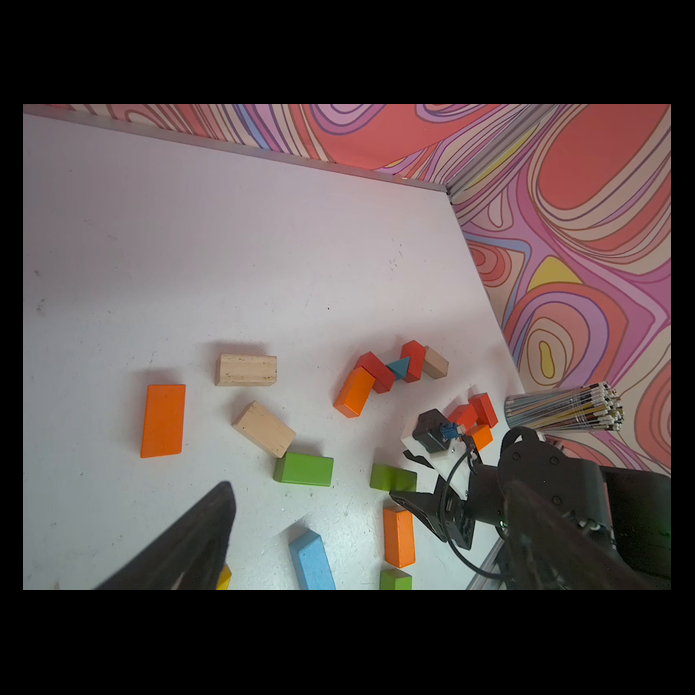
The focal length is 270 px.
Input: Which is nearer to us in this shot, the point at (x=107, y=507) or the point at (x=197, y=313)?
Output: point at (x=107, y=507)
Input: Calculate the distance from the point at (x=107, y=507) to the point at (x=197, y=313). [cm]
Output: 18.4
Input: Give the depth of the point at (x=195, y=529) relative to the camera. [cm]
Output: 7.8
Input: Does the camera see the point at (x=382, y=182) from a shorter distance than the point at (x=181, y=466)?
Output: No
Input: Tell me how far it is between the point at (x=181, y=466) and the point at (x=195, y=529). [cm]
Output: 24.4
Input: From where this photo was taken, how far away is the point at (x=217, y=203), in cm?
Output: 37.2
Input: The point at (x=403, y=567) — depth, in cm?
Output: 37.2
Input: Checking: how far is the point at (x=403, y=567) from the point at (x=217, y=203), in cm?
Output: 52.6
